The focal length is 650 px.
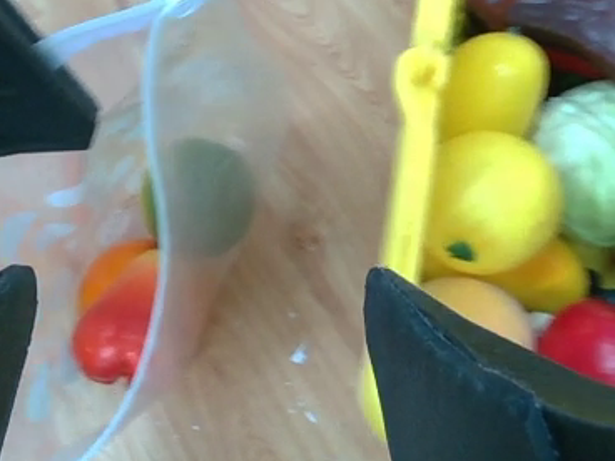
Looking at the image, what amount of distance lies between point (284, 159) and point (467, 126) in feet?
0.508

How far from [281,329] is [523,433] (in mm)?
397

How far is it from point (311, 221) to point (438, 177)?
139 mm

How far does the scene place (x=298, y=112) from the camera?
51.9 cm

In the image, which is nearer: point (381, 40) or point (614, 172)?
point (614, 172)

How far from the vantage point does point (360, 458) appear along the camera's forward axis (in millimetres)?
447

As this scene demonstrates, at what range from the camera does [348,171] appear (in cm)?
50.7

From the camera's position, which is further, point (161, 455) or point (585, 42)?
point (161, 455)

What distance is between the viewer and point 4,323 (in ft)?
0.407

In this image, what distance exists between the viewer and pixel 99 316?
0.340 metres

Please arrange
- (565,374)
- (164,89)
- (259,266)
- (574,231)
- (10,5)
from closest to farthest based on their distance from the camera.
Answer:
(565,374) < (10,5) < (164,89) < (574,231) < (259,266)

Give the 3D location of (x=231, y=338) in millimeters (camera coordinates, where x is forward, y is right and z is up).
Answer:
(465, -55, -77)

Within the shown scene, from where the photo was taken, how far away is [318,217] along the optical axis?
1.622 ft

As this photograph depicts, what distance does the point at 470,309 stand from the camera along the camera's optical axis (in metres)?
0.369

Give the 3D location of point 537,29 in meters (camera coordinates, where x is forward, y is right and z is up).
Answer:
(0.401, 0.136, 0.121)

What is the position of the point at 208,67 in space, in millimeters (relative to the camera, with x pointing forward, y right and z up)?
(241, -38, 62)

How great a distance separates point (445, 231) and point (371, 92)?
194mm

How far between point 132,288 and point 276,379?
14.9 cm

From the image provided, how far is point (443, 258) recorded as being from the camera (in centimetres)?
38.1

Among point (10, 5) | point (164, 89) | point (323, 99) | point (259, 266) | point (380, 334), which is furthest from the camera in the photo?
point (323, 99)

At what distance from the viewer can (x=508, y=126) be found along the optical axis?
39.8cm

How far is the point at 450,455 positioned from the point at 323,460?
36.6 cm
